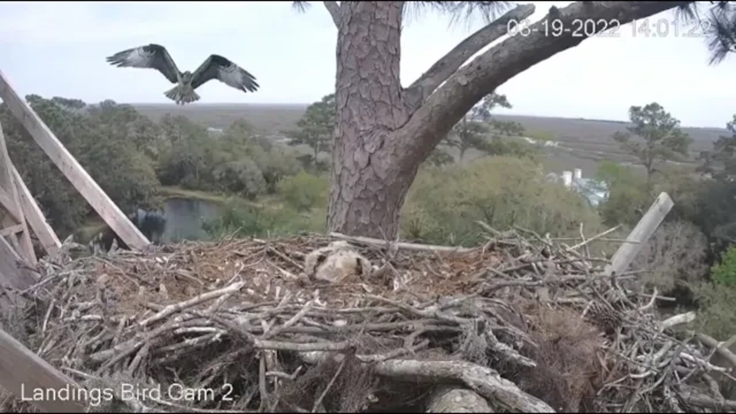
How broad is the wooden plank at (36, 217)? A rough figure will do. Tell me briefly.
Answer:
From the image, the width of the wooden plank at (36, 217) is estimated at 0.1 metres.
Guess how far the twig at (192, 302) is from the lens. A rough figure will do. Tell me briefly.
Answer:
The depth of the twig at (192, 302) is 3.4 metres.
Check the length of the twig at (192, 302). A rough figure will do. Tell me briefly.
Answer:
End to end, the twig at (192, 302) spans about 0.5 metres.
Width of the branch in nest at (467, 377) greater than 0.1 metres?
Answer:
No
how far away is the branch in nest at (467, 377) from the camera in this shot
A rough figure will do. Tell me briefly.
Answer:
The depth of the branch in nest at (467, 377) is 3.0 metres.
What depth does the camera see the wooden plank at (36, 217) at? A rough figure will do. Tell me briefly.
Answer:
The wooden plank at (36, 217) appears at a camera distance of 4.7 metres.
